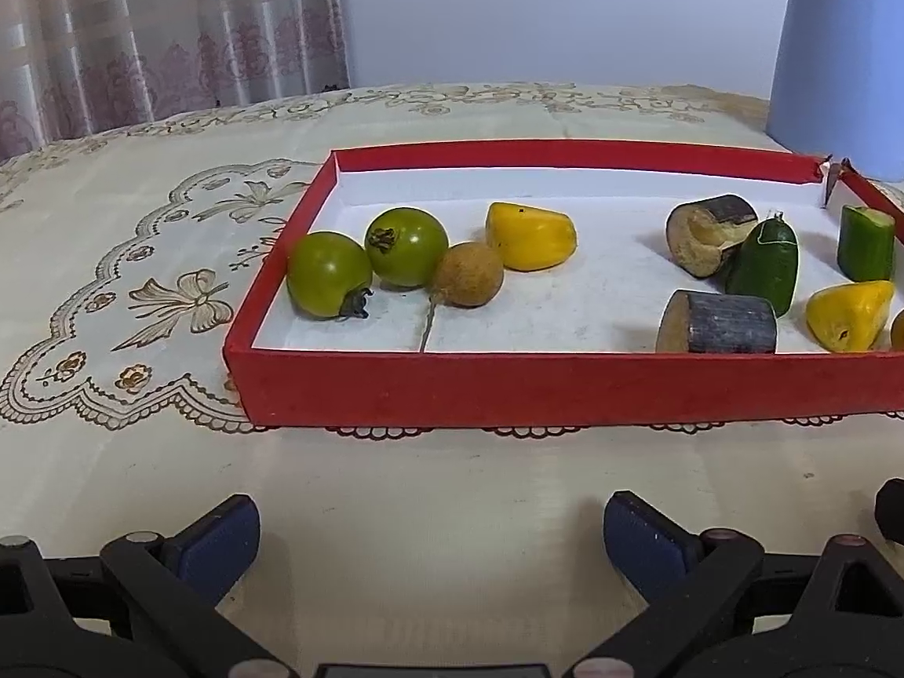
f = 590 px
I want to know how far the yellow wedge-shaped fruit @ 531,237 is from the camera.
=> 25.1cm
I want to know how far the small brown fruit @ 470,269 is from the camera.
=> 22.9cm
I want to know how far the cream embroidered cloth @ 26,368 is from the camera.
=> 23.5cm
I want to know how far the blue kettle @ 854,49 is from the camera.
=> 33.7cm
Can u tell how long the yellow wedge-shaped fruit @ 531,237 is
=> 4.1cm
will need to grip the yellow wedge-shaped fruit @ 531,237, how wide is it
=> 2.9cm
